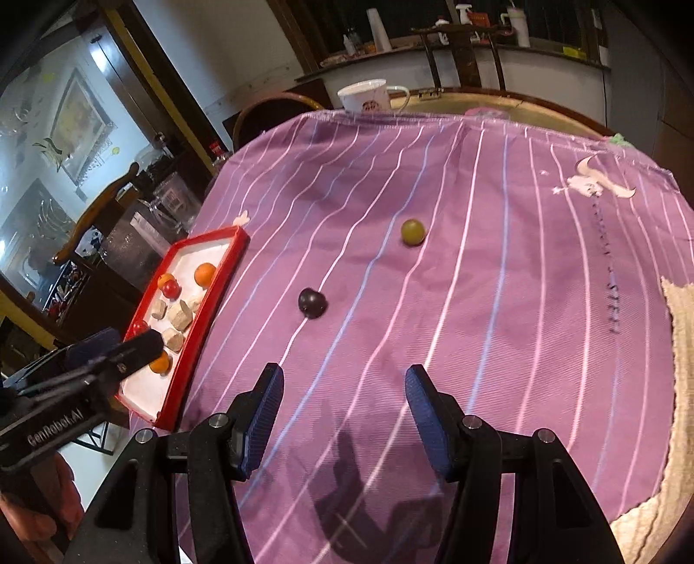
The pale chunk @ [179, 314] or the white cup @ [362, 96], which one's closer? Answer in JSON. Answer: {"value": "pale chunk"}
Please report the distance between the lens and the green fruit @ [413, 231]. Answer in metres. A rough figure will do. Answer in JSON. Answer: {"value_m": 0.26}
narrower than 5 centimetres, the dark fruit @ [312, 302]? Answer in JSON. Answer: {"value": true}
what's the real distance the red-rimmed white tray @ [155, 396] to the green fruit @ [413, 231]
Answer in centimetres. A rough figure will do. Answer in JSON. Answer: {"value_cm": 38}
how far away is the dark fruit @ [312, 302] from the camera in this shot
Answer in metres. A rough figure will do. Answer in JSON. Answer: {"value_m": 0.25}
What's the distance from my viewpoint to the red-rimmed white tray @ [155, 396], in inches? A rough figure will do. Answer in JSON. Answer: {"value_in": 11}
